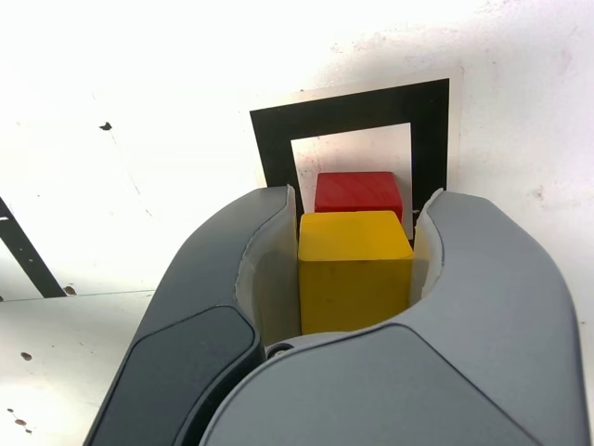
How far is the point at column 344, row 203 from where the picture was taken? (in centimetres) 16.5 centimetres
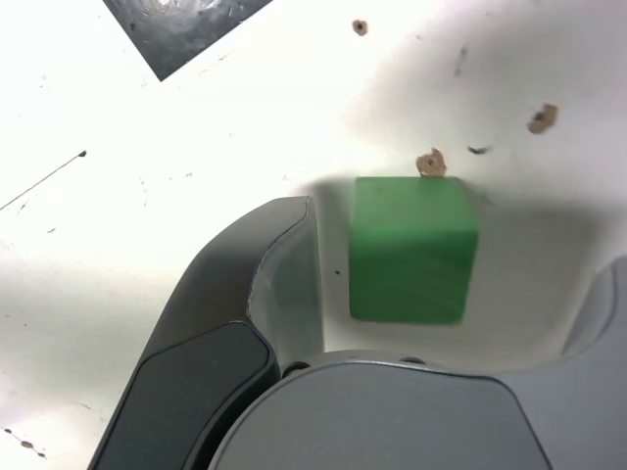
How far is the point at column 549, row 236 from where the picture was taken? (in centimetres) 15.7 centimetres
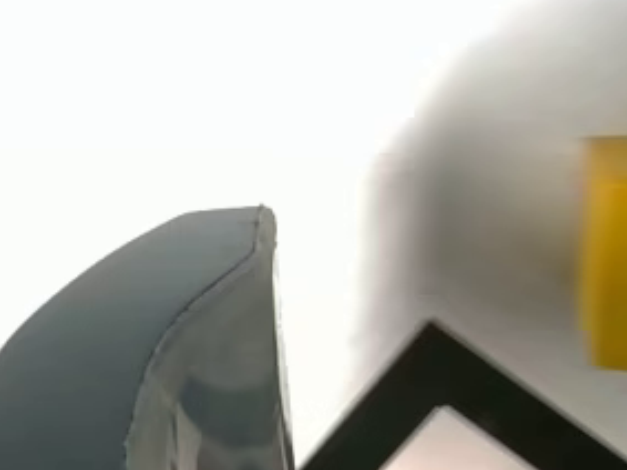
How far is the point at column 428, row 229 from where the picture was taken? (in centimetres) 21.6 centimetres
